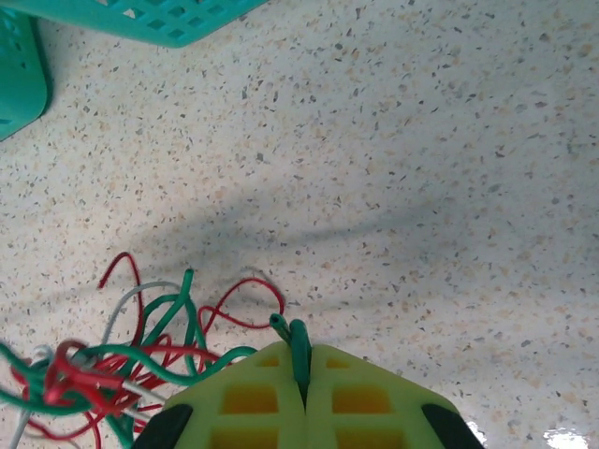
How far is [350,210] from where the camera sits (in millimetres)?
156

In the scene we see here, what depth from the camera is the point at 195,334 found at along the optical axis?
17.7 cm

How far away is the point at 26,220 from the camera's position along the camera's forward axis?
0.711 ft

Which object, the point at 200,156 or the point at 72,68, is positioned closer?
the point at 200,156

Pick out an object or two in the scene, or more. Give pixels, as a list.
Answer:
- knot (94, 374)
- green cable (298, 339)

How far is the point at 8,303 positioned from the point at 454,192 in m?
0.258

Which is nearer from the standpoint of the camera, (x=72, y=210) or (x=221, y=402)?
(x=221, y=402)

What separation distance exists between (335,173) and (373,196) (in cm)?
1.9

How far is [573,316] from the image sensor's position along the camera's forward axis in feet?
0.426

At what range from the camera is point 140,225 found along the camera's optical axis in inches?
7.48

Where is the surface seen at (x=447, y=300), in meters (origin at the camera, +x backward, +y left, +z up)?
(-0.143, -0.058, -0.028)

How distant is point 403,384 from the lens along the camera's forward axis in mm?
69

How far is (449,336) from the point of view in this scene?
0.143 m

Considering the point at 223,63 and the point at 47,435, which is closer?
the point at 223,63

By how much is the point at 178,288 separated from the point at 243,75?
0.108 metres

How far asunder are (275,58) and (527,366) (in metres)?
0.163

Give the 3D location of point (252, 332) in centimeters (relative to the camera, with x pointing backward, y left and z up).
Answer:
(-17.0, 2.3, -4.8)

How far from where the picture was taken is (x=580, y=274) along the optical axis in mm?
129
